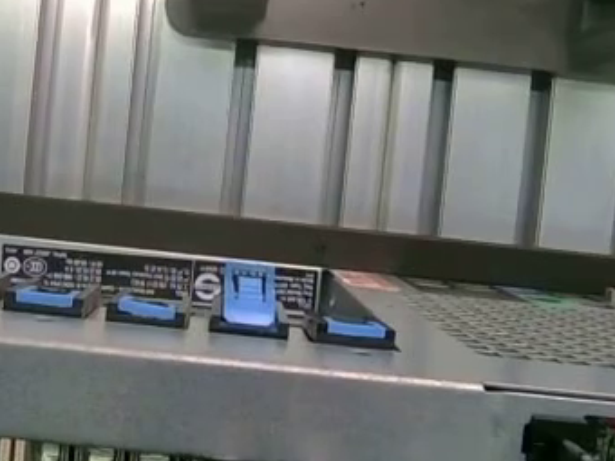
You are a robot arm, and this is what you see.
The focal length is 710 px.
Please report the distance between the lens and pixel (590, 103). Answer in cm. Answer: 29.7 cm
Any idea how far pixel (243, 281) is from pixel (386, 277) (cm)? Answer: 12.2 cm
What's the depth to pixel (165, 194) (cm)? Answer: 27.7 cm
